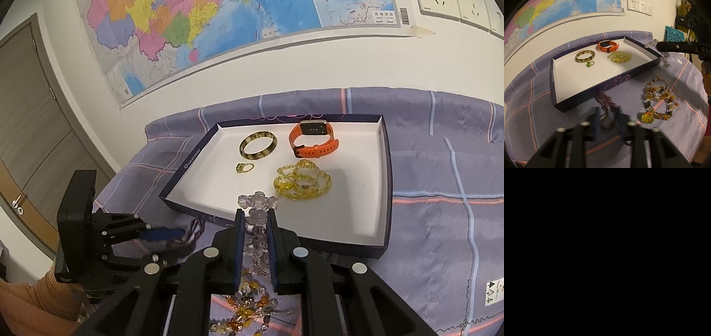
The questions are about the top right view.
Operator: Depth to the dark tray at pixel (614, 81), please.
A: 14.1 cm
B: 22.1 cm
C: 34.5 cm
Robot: A
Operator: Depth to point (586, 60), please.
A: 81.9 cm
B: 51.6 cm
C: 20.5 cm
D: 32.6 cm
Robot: C
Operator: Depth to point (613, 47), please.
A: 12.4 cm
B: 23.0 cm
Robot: B
